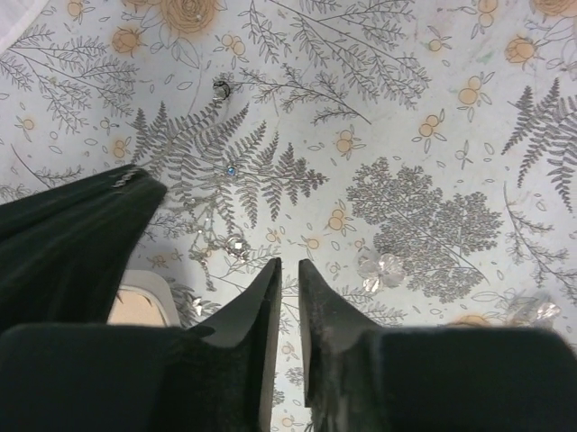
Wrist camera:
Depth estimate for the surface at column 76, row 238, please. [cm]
Looks like 9.7 centimeters.
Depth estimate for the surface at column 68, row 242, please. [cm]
Looks like 9.5 centimeters.
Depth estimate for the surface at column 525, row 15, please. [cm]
Looks like 23.8 centimeters.
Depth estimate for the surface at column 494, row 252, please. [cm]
Looks like 27.0 centimeters.
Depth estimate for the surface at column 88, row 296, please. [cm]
Looks like 11.3 centimeters.
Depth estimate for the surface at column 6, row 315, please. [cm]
Looks like 8.4 centimeters.
